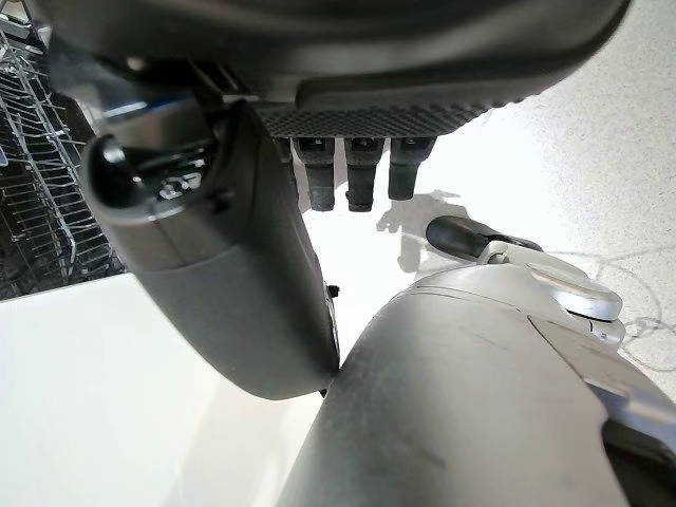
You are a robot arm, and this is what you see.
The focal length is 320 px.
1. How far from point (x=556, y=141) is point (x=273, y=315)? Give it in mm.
723 mm
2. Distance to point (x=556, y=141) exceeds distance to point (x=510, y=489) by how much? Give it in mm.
551 mm
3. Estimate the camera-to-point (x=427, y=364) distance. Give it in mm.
71 mm
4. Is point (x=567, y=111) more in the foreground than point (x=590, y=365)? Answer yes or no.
No
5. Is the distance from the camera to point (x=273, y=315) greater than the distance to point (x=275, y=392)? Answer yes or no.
No
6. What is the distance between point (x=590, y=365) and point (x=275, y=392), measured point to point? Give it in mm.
78 mm
